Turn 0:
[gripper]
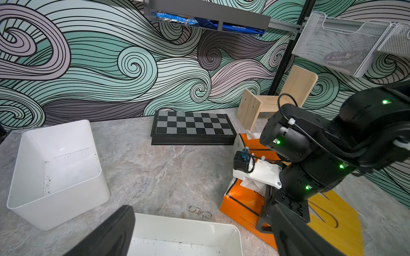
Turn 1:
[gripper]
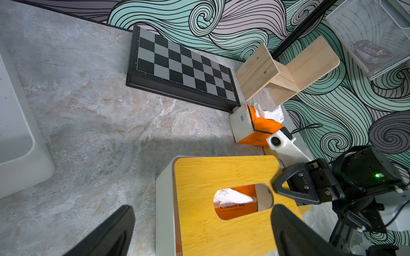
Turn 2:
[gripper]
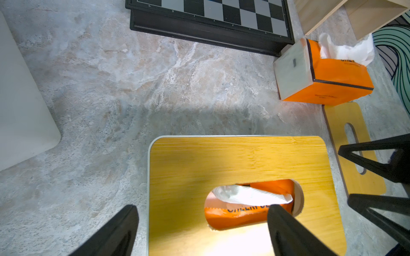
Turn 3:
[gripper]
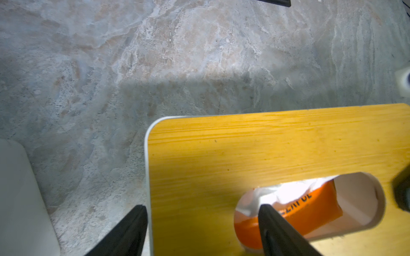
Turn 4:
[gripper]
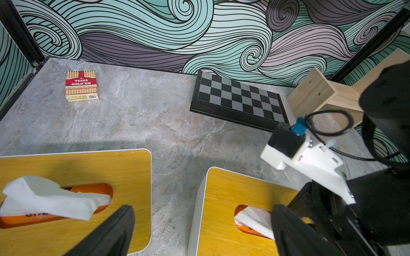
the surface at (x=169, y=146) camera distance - 355 mm
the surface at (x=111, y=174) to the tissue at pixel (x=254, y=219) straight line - 230 mm
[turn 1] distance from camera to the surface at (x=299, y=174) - 264 mm
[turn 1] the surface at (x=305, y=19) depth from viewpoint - 641 mm
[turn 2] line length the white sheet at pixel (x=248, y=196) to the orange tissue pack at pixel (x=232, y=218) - 27 mm
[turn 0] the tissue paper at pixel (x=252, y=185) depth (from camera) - 310 mm
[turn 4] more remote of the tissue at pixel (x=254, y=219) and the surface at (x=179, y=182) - The surface at (x=179, y=182)
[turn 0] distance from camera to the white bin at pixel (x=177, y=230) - 265 mm
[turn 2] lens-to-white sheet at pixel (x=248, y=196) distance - 152 mm
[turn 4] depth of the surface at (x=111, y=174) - 204 mm
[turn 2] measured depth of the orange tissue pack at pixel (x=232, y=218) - 146 mm
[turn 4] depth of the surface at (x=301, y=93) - 534 mm
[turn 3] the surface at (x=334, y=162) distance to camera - 106 mm
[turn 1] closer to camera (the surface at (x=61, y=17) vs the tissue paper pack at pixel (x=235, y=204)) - The tissue paper pack at pixel (x=235, y=204)
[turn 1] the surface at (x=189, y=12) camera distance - 442 mm
